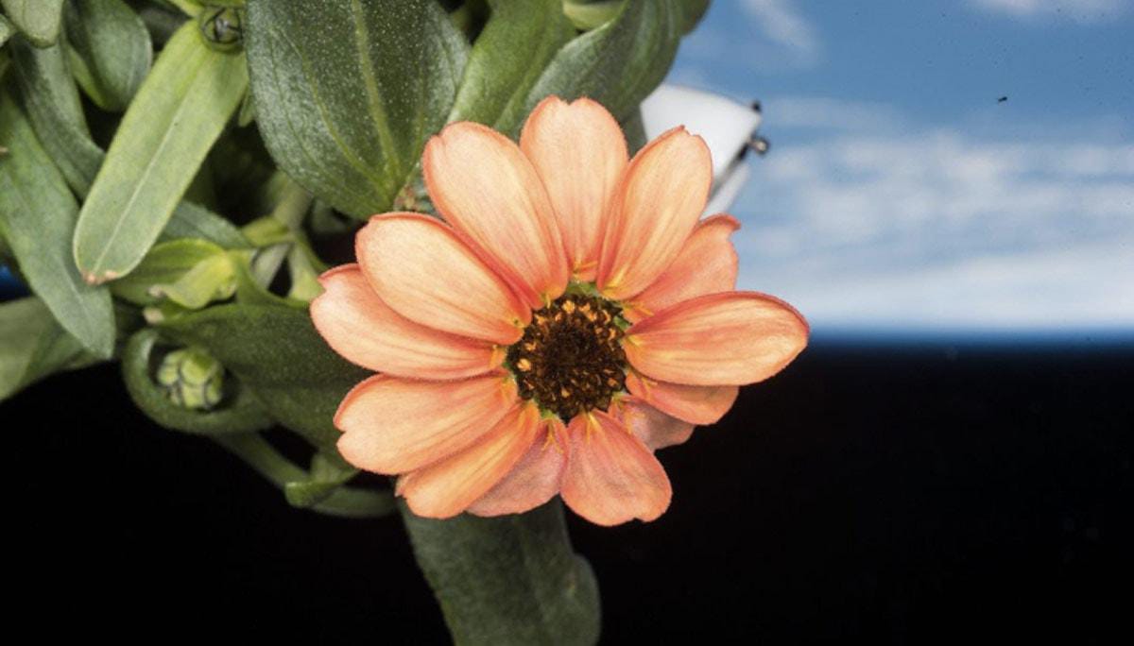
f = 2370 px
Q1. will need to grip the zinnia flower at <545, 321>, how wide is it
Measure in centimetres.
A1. Best guess: 5.4 cm.

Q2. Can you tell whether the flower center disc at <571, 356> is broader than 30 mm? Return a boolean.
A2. false

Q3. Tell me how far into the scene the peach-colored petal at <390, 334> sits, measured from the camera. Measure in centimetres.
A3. The peach-colored petal at <390, 334> sits about 28.2 cm away.

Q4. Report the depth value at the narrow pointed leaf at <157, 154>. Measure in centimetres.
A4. The depth is 32.8 cm.

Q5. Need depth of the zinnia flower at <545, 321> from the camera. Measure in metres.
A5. About 0.292 m from the camera.

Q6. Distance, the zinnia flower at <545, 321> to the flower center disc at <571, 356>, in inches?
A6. My estimate is 0.2 in.

